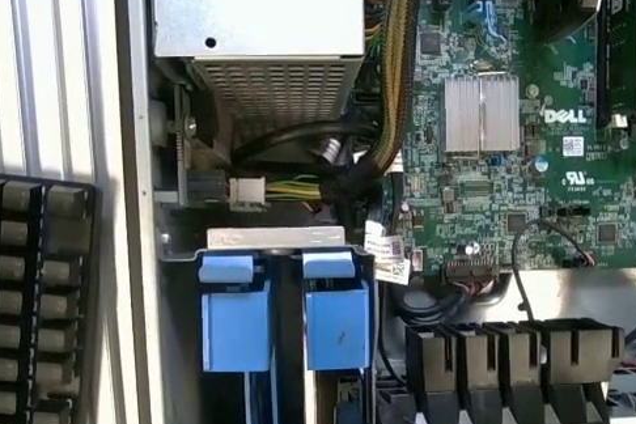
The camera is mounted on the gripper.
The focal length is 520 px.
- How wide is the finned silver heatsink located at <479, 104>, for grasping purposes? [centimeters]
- Looks like 4.3 cm.
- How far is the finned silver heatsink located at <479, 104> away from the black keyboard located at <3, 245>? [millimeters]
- Looks like 281 mm.
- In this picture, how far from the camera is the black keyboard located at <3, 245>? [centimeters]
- That's 28.3 cm.
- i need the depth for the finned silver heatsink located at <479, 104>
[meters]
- It's about 0.297 m away.
